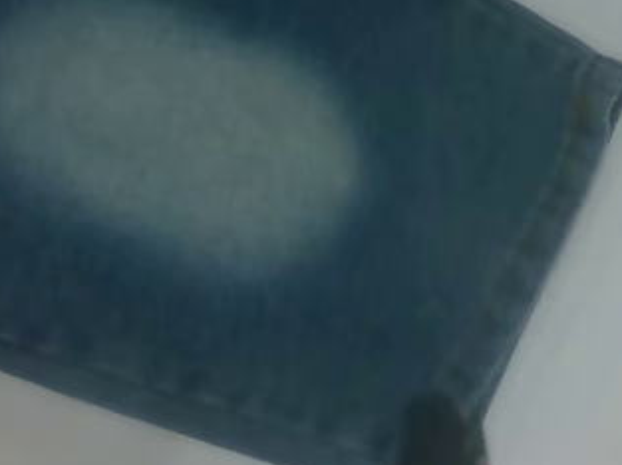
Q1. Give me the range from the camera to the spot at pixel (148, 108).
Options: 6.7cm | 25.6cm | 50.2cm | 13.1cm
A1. 50.2cm

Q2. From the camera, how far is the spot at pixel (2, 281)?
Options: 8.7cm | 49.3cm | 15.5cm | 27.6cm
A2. 49.3cm

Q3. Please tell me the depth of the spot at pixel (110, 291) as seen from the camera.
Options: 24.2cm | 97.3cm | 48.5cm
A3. 48.5cm

